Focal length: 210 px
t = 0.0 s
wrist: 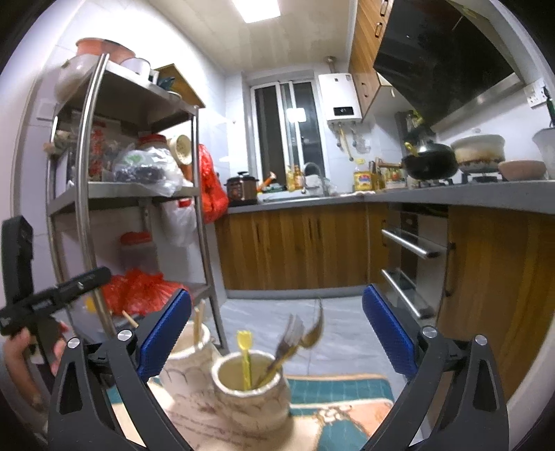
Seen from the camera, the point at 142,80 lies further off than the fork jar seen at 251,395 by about twelve inches.
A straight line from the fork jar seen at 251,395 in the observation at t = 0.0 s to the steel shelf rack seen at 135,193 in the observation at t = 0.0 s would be twenty-two inches long.
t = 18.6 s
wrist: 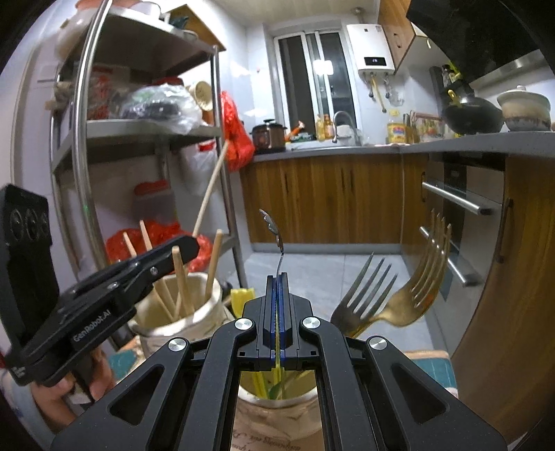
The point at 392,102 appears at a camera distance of fifty-eight inches.
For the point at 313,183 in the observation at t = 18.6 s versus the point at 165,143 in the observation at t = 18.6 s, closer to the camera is the point at 165,143 in the observation at t = 18.6 s.
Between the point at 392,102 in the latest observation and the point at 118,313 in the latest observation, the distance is eighty-five inches.
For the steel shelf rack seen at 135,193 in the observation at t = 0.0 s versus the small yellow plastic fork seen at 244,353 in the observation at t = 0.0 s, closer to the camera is the small yellow plastic fork.
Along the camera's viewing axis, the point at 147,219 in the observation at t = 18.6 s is twenty-seven inches out.
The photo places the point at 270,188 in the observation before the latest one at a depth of eighty-six inches.
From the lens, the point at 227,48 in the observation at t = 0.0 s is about sixty-one inches away.
